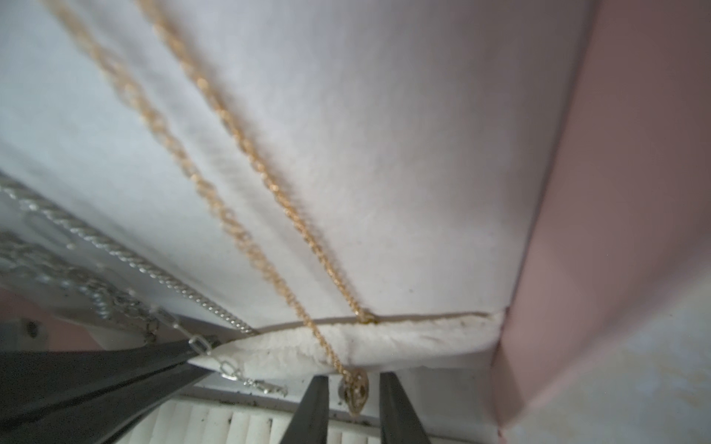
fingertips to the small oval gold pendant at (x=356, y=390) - 0.4 cm
